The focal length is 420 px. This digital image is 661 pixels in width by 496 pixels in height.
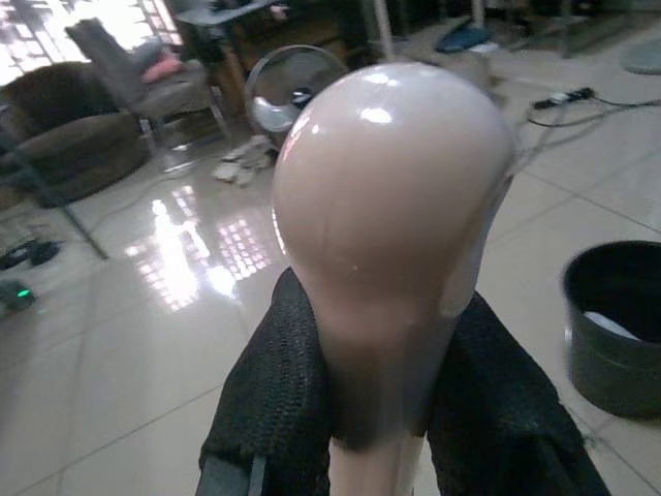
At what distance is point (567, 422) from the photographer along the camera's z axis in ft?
0.198

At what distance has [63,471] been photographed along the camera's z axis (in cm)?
95.0

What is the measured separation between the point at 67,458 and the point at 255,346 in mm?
1187

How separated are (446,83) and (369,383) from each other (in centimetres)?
4.7

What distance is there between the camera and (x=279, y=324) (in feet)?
0.218

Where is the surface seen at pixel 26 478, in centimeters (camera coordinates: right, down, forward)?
(-70.7, 53.0, 96.5)

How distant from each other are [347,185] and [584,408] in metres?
0.916

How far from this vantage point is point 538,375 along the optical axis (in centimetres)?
6.5

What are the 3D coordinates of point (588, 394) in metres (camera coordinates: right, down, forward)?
(0.481, 0.276, 0.790)

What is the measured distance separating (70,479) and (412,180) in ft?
3.863

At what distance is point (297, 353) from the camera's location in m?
0.062

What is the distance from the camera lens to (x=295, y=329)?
0.213 feet

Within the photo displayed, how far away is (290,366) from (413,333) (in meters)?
0.018

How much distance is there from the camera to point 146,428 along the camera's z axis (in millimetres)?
973

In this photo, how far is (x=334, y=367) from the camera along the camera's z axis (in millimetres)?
63

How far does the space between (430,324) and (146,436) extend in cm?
108.5

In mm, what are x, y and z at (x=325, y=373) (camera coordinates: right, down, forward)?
(-1, 19, 64)

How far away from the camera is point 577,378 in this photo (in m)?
0.796
